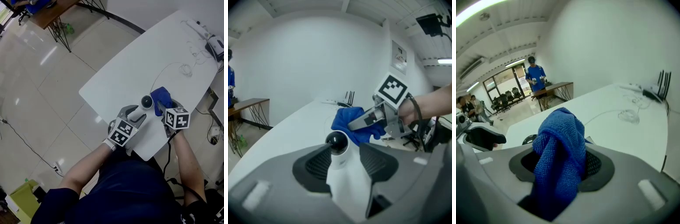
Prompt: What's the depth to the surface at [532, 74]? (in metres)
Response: 1.43 meters.

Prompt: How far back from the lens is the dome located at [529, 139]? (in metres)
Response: I'd estimate 0.12 meters.

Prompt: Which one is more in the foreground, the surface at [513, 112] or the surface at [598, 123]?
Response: The surface at [598, 123] is closer.

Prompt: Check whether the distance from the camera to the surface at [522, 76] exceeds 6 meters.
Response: no

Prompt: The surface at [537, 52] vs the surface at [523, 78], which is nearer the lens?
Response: the surface at [537, 52]

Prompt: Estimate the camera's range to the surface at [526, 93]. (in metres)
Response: Depth: 4.13 meters.

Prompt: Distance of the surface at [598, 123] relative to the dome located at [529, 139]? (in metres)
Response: Close to 0.25 meters.

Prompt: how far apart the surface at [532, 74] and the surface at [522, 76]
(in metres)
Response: Around 3.36 meters.

